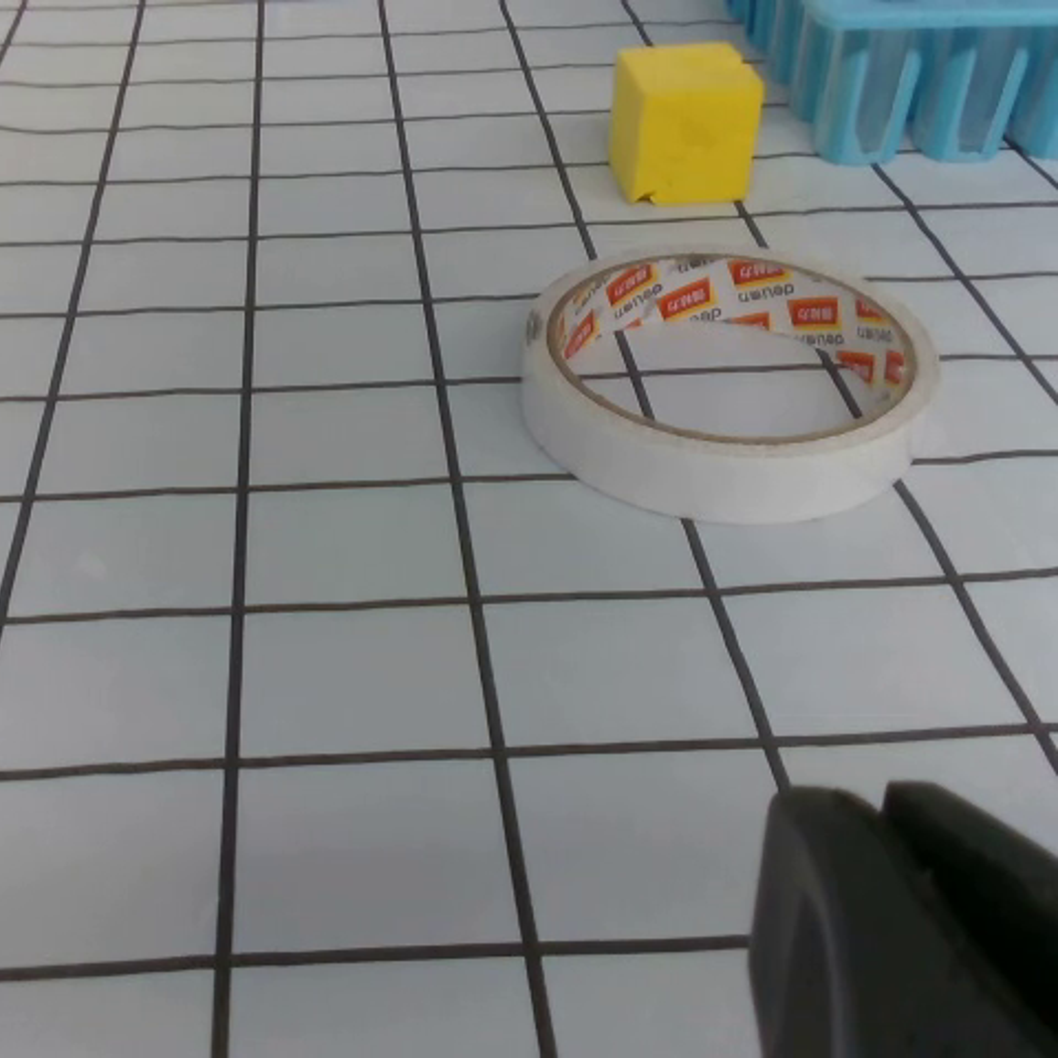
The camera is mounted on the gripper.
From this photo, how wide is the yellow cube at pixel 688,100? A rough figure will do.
5 cm

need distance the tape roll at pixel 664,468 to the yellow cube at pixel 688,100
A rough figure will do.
16 cm

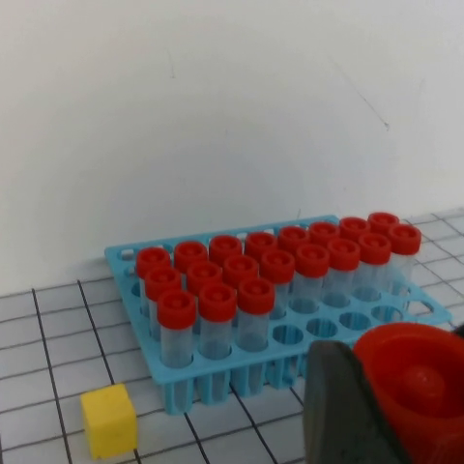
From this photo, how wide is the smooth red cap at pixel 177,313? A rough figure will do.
3 cm

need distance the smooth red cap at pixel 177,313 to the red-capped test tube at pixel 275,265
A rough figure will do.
10 cm

